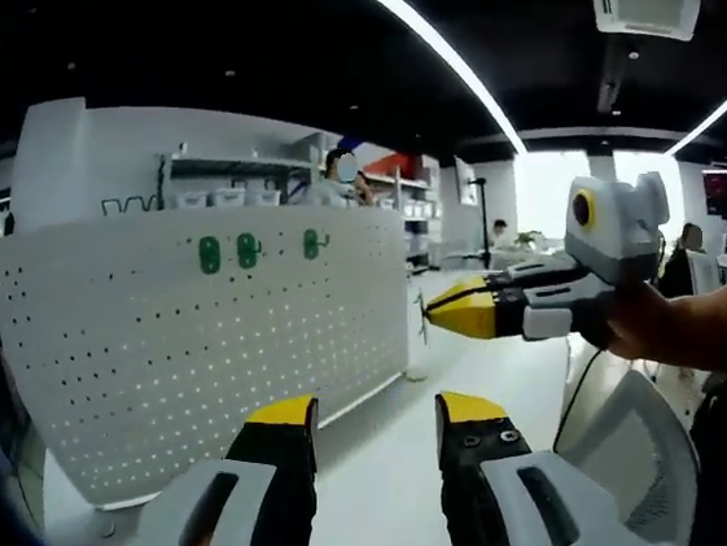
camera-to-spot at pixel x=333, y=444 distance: 0.38 m
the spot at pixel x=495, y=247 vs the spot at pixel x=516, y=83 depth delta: 1.07 m
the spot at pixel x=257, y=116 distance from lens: 2.64 m
